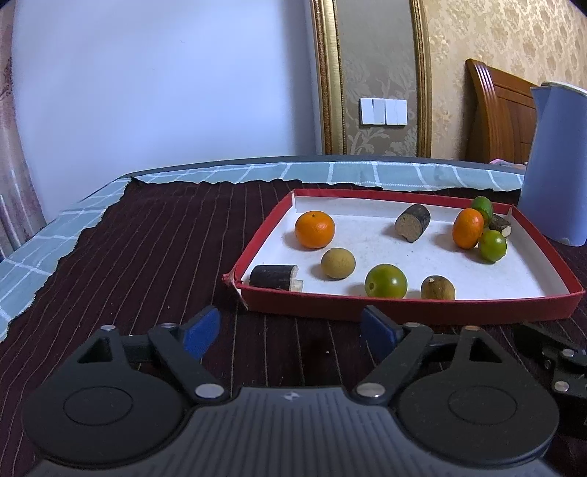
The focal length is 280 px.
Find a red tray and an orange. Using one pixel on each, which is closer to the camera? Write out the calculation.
Red tray: at (522, 292), depth ≈ 19.5 cm
Orange: at (314, 227), depth ≈ 27.9 cm
Compare the depths: 19.5 < 27.9
Answer: red tray
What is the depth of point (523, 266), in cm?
22.7
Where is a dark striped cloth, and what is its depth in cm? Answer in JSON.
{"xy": [153, 262], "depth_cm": 30.0}
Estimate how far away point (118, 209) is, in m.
0.459
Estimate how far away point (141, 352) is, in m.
0.083
